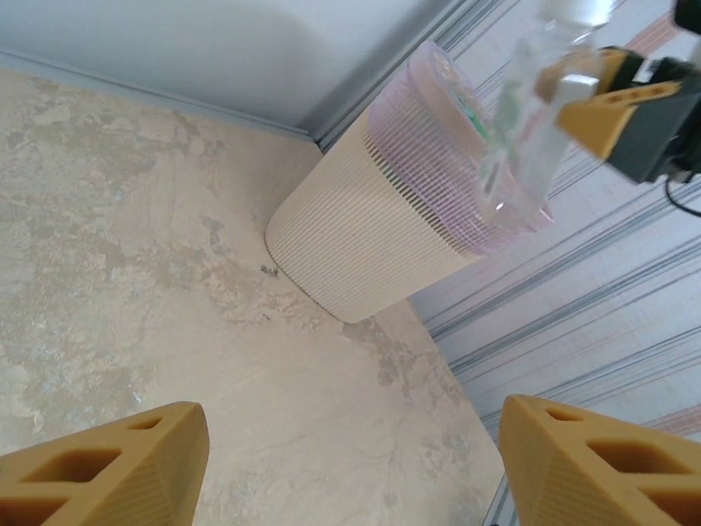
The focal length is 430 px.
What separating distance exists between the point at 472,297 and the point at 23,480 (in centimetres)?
80.6

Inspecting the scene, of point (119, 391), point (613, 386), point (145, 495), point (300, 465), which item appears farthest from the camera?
point (613, 386)

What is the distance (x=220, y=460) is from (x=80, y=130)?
1.217 ft

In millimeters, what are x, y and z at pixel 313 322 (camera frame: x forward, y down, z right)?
(565, 82, -43)

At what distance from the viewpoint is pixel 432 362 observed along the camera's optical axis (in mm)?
740

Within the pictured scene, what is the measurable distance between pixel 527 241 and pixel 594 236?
0.342ft

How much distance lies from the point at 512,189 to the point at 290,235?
0.292 metres

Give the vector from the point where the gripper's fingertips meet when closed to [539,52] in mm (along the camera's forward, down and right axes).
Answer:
(166, -162, 118)

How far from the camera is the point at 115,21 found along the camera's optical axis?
1.804 feet

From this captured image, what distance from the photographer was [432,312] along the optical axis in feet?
2.816

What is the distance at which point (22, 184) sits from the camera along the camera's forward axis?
0.376m

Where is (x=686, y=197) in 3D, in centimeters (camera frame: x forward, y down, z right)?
(63.8, -9.4, 51.4)

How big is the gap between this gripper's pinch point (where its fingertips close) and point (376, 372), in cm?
52.8

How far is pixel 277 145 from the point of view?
0.761 meters

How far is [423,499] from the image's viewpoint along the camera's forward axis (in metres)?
0.531

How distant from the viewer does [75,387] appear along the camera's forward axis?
1.046ft

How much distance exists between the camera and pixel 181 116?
0.601 metres

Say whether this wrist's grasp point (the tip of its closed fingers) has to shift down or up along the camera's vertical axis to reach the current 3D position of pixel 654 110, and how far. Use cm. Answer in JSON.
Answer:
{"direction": "up", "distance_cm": 12.1}

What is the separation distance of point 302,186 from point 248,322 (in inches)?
6.86

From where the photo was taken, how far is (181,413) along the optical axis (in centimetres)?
8.4

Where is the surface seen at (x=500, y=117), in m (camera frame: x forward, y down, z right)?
(0.304, -0.102, 0.110)

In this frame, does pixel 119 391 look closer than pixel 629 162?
No

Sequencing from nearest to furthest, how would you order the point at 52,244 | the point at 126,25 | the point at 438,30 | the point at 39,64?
1. the point at 52,244
2. the point at 39,64
3. the point at 126,25
4. the point at 438,30

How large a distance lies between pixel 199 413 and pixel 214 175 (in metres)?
0.532

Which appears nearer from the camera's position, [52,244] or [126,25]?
[52,244]

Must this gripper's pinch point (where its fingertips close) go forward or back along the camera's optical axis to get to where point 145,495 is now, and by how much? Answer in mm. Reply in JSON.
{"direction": "back", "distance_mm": 25}
